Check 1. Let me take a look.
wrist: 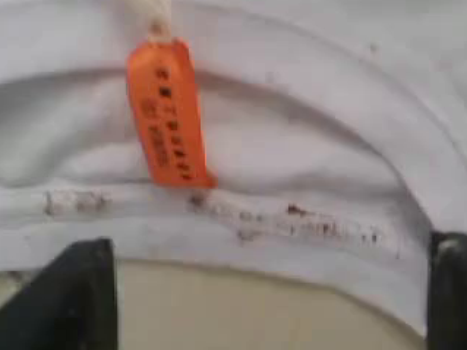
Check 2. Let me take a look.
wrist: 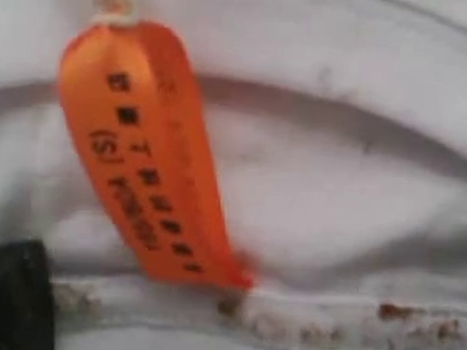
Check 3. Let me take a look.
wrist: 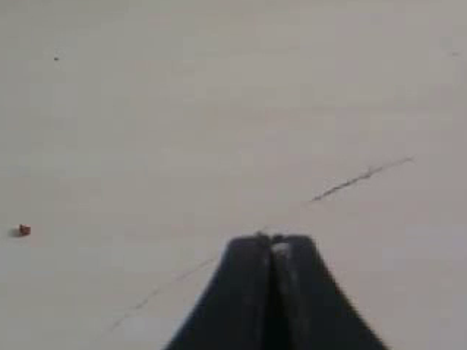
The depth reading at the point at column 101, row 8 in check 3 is 57.1 cm.
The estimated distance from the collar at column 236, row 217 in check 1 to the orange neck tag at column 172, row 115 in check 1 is 4.3 cm.
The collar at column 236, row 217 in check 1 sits 20.7 cm from the camera.
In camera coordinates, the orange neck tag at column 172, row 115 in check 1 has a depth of 17.6 cm.
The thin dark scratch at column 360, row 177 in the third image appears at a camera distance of 38.6 cm.
